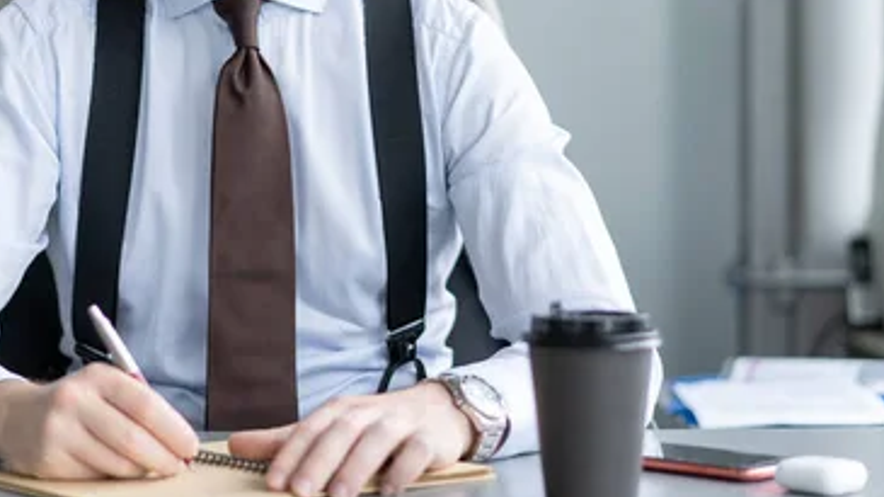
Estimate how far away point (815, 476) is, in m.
1.128
